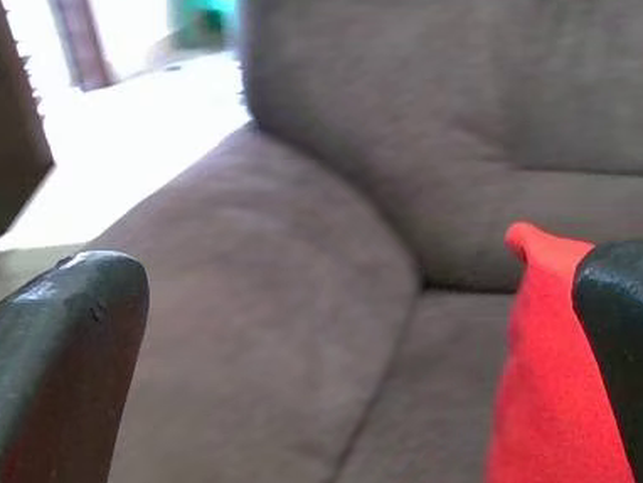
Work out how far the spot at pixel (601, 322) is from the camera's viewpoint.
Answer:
95 mm
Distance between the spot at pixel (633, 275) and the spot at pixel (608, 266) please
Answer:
6 mm
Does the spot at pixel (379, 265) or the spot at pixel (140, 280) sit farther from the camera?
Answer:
The spot at pixel (379, 265)
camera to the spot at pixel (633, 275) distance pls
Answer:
88 mm
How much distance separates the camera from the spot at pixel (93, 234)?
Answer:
1034 mm
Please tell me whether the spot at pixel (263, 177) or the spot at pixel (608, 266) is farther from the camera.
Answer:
The spot at pixel (263, 177)
